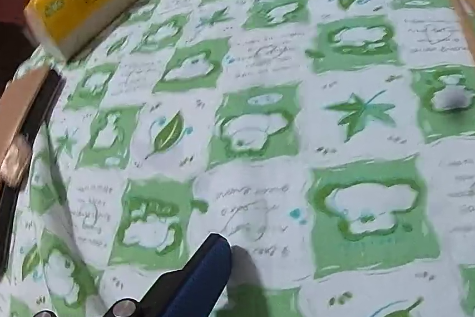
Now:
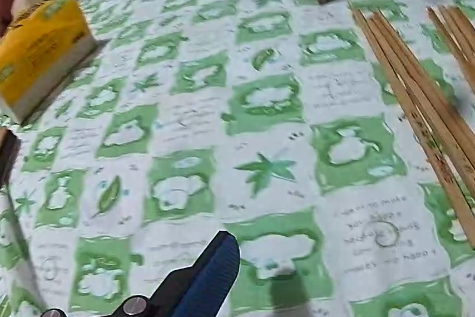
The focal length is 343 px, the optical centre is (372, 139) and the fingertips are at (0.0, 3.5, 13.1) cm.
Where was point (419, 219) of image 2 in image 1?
out of view
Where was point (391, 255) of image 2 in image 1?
out of view
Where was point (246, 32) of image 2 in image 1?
out of view
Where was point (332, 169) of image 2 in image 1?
[436, 116]
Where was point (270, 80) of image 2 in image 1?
[360, 20]
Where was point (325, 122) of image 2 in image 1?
[426, 67]
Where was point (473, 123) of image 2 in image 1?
out of view
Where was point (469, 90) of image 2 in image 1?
out of view
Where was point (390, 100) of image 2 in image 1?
out of view
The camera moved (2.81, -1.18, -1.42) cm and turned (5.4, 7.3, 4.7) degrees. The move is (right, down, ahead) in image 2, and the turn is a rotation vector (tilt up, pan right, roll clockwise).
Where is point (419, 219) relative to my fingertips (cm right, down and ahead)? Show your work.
In image 1: out of view, so can't triangulate
Depth by eye ≈ 14.7 cm
Right of the camera = (x - centre x) × depth / focal length = (419 - 372) × 14.7 / 343 = 2.0 cm
Down from the camera = (y - centre y) × depth / focal length = (219 - 139) × 14.7 / 343 = 3.4 cm
From the fingertips = (right, down, depth) - fingertips = (2.0, 3.4, 14.7) - (0.0, 3.5, 13.1) = (2.0, -0.1, 1.6) cm
Between the fingers? no
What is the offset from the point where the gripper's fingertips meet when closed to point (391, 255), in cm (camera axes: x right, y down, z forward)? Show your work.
In image 1: out of view, so can't triangulate
Depth by eye ≈ 13.6 cm
Right of the camera ≈ 0.8 cm
Down from the camera ≈ 4.8 cm
From the fingertips = (right, down, depth) - fingertips = (0.8, 4.8, 13.6) - (0.0, 3.5, 13.1) = (0.8, 1.3, 0.5) cm
Between the fingers? maybe
